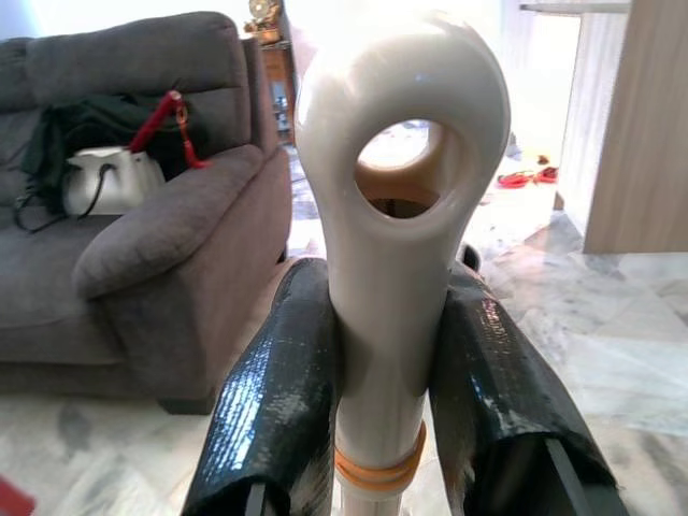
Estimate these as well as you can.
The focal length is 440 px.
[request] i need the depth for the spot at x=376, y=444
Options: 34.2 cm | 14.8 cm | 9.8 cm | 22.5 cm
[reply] 9.8 cm
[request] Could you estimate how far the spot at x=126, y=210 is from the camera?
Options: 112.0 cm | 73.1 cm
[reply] 112.0 cm
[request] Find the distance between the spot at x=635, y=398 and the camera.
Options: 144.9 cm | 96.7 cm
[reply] 96.7 cm
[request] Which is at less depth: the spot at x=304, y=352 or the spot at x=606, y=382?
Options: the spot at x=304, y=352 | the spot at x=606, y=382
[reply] the spot at x=304, y=352
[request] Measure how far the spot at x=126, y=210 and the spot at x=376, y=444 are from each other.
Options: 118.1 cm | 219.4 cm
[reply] 118.1 cm
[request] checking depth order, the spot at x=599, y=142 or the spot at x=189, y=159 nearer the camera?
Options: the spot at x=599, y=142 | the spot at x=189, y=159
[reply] the spot at x=189, y=159
